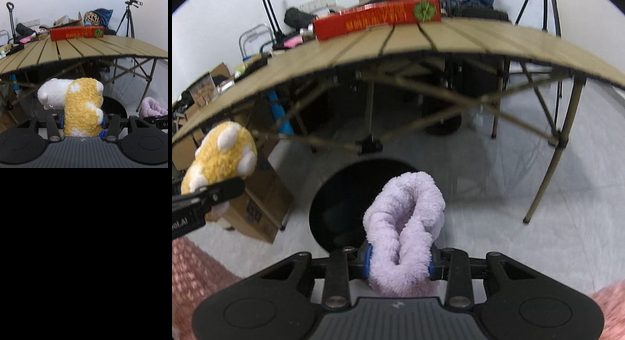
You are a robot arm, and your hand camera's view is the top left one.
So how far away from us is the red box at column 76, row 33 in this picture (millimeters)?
510
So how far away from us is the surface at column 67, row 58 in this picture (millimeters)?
235
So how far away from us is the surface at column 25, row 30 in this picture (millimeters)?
855
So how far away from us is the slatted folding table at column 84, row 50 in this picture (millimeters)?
294
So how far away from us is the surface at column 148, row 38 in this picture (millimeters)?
1487
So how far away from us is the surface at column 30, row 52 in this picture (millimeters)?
344
